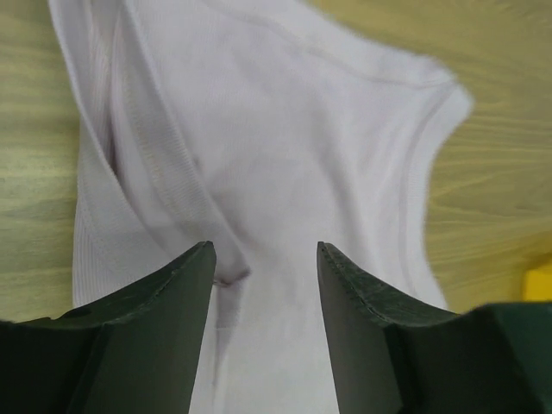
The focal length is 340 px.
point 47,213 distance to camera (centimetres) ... 16.2
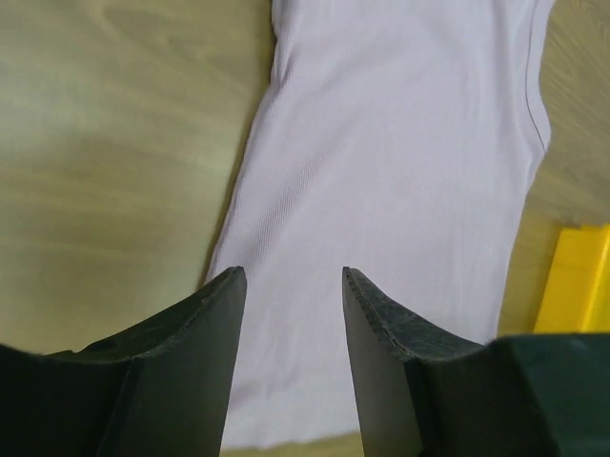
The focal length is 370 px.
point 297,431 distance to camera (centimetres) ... 32.3
